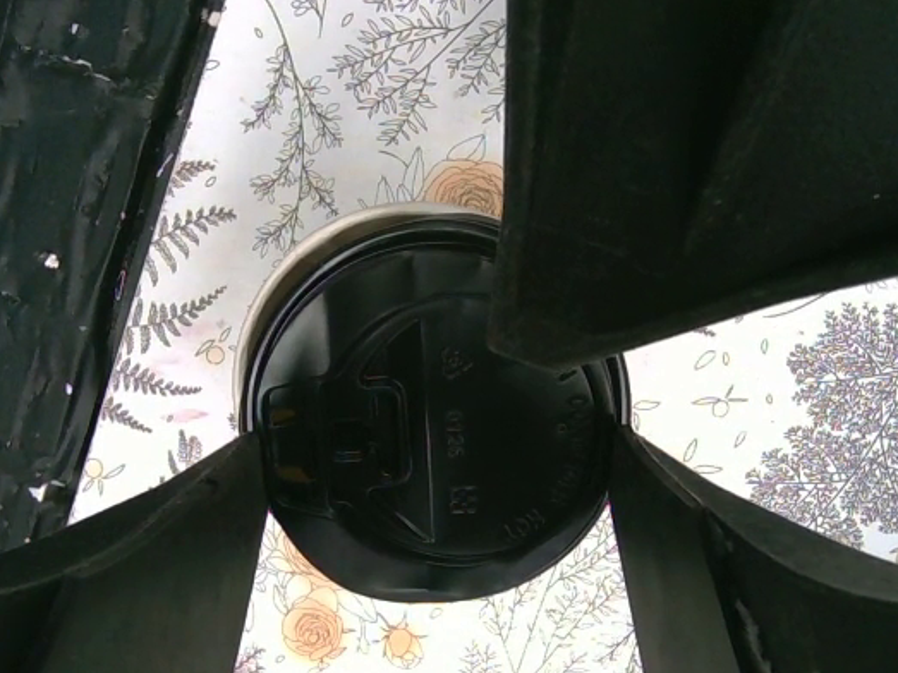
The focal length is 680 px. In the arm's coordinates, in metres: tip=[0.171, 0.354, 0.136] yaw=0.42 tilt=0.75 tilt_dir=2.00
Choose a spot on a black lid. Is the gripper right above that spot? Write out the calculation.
Black lid: at (436, 466)
Where the gripper would land: (440, 447)
Offset right in the picture: about -0.001 m
Offset up in the picture: about -0.003 m
Picture right, in the arm's axes = (cos(yaw), sin(yaw)) = (cos(0.42), sin(0.42)) = (0.913, 0.408)
Picture up, in the arm's axes = (-sin(yaw), cos(yaw)) = (-0.408, 0.913)
Move = offset right * picture right + offset up * picture up = -0.001 * (0.913, 0.408) + (-0.003) * (-0.408, 0.913) = (0.000, -0.003) m
Goal = tip + move = (0.171, 0.354) + (0.000, -0.003) = (0.171, 0.351) m
Length of the move = sqrt(0.000^2 + (-0.003)^2) = 0.003 m
Lined up (within 0.02 m)? 0.003 < 0.02, so yes
